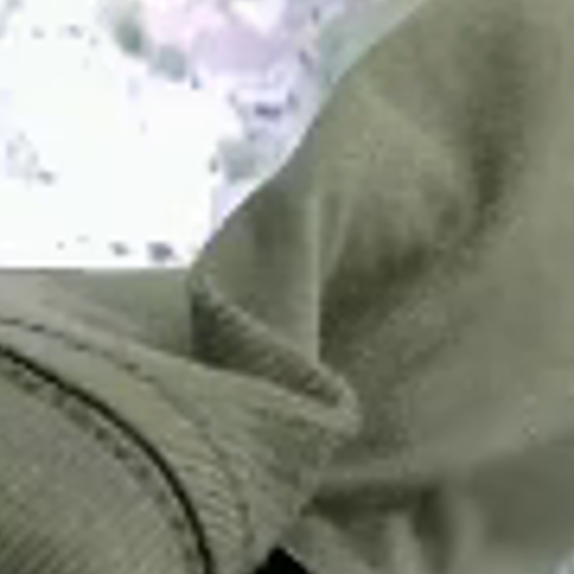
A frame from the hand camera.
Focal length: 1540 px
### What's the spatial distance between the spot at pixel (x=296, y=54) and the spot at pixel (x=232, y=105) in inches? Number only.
2.5

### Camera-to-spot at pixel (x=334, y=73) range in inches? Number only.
33.4

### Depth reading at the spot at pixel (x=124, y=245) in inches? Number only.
28.4

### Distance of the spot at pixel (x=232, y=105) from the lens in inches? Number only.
31.4

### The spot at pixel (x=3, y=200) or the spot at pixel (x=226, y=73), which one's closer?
spot at pixel (x=3, y=200)

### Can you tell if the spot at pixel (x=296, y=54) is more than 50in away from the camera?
nope

